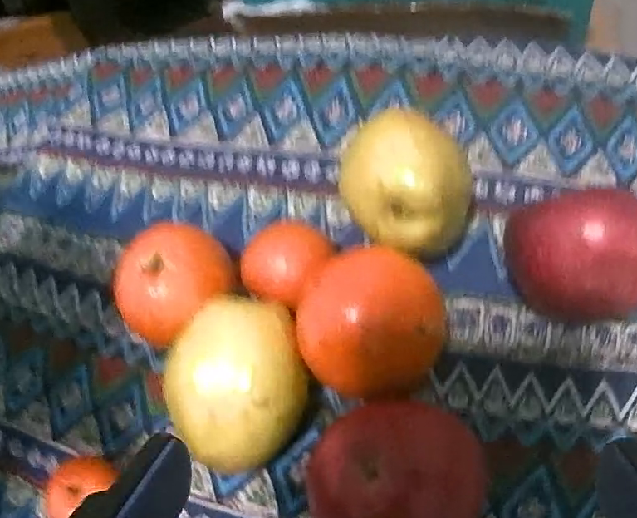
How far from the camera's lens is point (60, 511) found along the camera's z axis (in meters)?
0.20

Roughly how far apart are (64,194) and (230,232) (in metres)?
0.13

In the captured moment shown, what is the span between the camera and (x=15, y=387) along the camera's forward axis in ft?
0.87

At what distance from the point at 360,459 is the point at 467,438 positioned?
41 mm

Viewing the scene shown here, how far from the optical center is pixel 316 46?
1.055ft

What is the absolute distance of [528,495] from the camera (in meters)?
0.20

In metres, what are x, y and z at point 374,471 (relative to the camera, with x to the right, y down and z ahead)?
(0.019, 0.076, 0.171)

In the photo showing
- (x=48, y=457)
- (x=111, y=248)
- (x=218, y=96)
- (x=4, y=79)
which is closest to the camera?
(x=48, y=457)

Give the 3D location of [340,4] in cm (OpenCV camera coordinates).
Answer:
(1.5, -24.7, 45.6)

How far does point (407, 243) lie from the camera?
22.2 centimetres

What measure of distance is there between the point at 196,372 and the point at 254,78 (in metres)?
0.21

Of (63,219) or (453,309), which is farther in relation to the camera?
(63,219)

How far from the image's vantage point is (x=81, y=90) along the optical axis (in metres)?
0.36

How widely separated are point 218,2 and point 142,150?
2.043 feet

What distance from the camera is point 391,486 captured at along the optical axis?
166 mm

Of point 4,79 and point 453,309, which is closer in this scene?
point 453,309

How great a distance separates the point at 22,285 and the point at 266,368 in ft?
0.66

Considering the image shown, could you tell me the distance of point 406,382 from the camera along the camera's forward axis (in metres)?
0.21

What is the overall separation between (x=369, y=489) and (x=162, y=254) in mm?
144

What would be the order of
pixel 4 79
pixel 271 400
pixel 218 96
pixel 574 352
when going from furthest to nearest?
pixel 4 79
pixel 218 96
pixel 574 352
pixel 271 400

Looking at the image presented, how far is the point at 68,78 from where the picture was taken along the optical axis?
1.330 feet

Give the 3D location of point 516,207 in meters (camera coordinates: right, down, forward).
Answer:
(0.108, -0.030, 0.267)

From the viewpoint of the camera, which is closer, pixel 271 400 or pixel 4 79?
pixel 271 400
